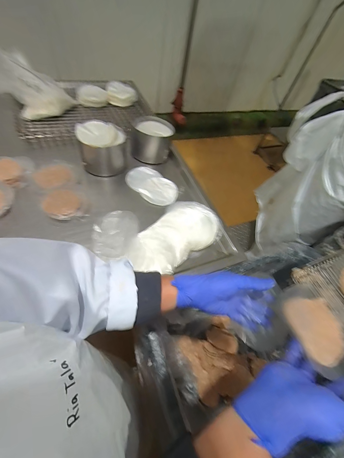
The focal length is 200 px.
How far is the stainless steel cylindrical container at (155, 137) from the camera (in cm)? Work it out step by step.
Opposite edges: (152, 116), (152, 165)
Physical span ≈ 17.8 cm
Span in the image = 165 - 116 = 49 px
Depth = focal length · physical span / span in the image = 200 · 17.8 / 49 = 72.7 cm
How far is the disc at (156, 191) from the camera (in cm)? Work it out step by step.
Opposite edges: (138, 191), (178, 191)
Physical span ≈ 13.1 cm
Span in the image = 178 - 138 = 40 px
Depth = focal length · physical span / span in the image = 200 · 13.1 / 40 = 65.5 cm
